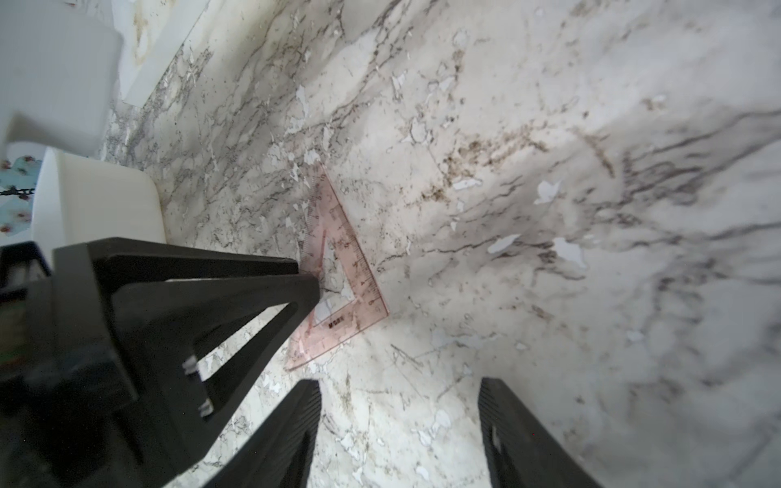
Distance, please: fingertips to the thin ruler near (318, 336). Measure in cm. Roughly is fine.
approximately 7 cm
